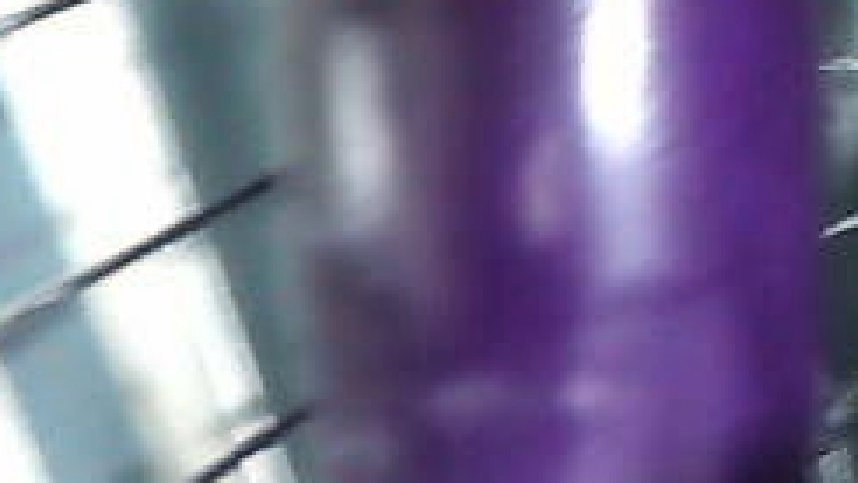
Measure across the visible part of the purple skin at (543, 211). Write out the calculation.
Actual span: about 3.9 cm
Edges: (302, 211), (817, 211)
Span in pixels = 817 - 302 = 515 px
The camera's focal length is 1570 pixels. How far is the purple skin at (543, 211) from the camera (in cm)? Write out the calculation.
Depth = focal length * actual span / span in pixels = 1570 * 3.9 / 515 = 11.9 cm
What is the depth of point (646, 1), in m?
0.104
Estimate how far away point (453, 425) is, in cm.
11.5
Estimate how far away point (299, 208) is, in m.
0.125
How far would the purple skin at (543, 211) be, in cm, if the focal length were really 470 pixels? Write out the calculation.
Depth = focal length * actual span / span in pixels = 470 * 3.9 / 515 = 3.6 cm
